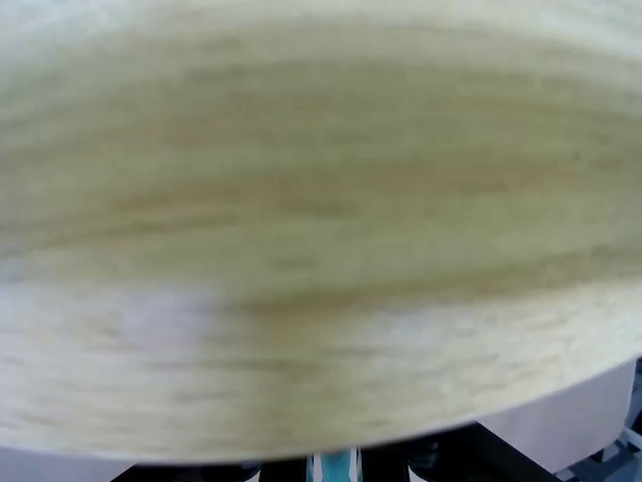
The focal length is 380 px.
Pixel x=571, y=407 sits 15.9 inches from the camera.
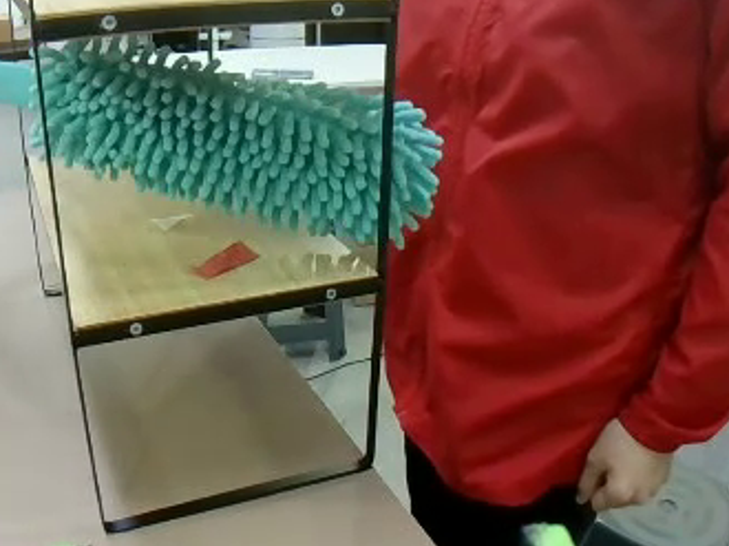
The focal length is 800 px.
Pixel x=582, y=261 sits 22.9 inches from the camera.
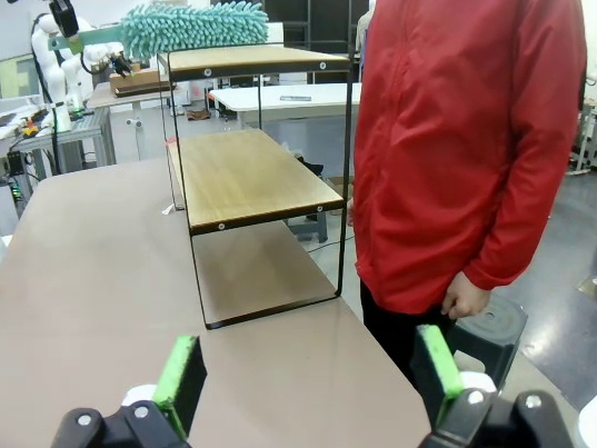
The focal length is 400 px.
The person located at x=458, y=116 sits 19.7 inches from the camera.
